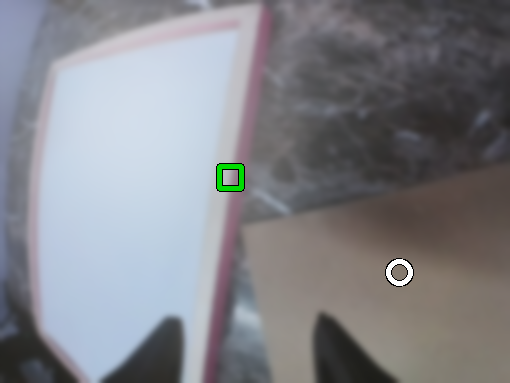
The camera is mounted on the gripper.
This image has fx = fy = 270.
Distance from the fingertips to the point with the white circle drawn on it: 9.9cm.
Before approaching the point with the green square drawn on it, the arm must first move 1.1cm left and 2.4cm up.
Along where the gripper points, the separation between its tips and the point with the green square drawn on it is 9.2cm.
